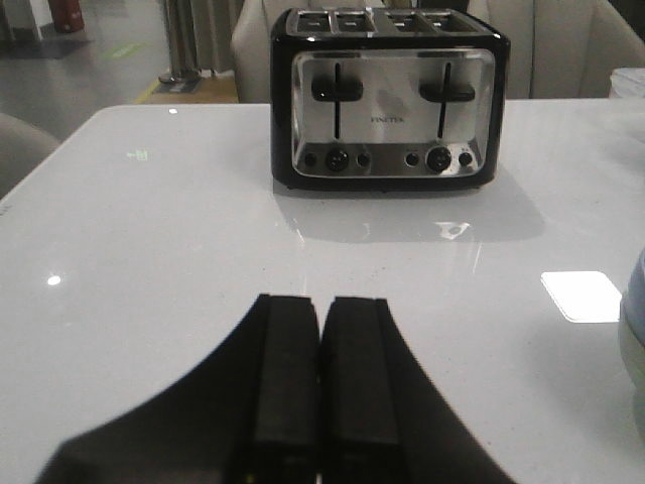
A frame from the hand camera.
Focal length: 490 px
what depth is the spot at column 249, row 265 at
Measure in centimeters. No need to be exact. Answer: 46 centimeters
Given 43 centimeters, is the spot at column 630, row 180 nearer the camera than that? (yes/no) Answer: no
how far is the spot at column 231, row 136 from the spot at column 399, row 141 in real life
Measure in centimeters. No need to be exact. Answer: 31 centimeters
